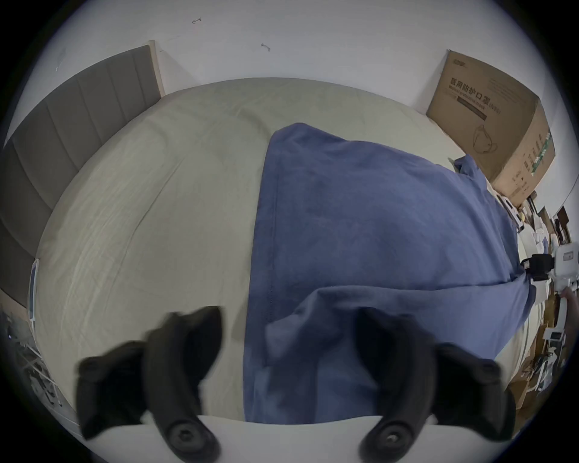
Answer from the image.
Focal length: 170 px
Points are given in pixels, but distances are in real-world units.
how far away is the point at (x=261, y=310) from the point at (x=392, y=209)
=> 0.173 metres
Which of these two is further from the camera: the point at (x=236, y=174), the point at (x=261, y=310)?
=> The point at (x=236, y=174)
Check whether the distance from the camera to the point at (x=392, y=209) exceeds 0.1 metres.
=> Yes
